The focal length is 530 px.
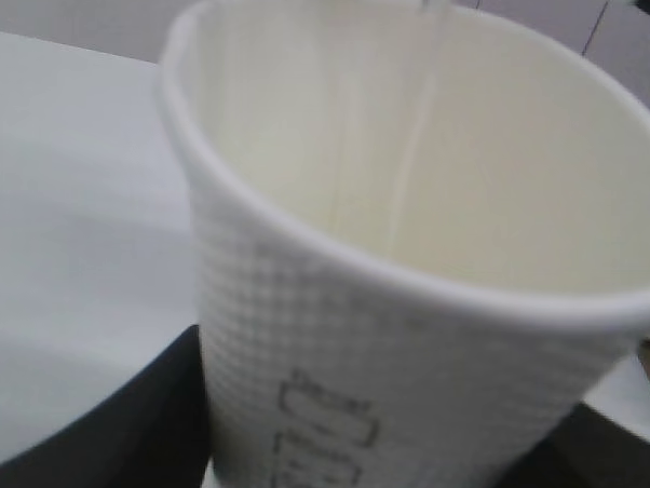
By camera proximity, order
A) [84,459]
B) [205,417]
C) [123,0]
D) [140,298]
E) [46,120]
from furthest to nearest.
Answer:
[123,0]
[46,120]
[140,298]
[205,417]
[84,459]

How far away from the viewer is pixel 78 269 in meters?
0.287

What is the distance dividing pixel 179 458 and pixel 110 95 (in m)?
0.418

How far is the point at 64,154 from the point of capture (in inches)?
14.31

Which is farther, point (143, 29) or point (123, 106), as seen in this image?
point (143, 29)

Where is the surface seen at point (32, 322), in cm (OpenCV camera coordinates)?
(-13.8, 3.7, 25.5)

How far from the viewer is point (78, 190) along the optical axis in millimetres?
337

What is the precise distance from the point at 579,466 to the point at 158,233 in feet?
0.952

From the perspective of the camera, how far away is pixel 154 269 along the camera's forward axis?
0.980ft

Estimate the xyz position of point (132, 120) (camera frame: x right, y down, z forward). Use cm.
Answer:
(-15.1, -9.7, 41.6)

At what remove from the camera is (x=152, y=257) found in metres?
0.306

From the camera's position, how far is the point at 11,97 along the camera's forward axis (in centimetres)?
40.7

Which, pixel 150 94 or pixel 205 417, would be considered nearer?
pixel 205 417

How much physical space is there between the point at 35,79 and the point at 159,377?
0.439 m

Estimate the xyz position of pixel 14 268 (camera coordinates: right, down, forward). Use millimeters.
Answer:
(-160, 12, 278)

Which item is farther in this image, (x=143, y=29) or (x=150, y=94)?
(x=143, y=29)

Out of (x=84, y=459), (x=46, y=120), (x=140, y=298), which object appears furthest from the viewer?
(x=46, y=120)

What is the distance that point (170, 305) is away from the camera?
28.1 cm

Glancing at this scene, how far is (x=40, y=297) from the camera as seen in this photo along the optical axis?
0.876ft

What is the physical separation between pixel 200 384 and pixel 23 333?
0.649 ft

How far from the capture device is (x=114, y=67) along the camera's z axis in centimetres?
48.1

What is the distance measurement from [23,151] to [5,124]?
1.53 inches

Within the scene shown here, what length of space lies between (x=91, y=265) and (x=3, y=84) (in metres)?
0.226
